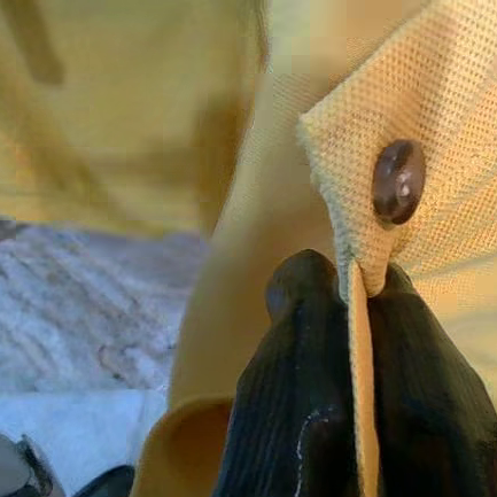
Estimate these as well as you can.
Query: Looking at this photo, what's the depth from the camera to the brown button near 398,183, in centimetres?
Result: Roughly 6.4 cm.
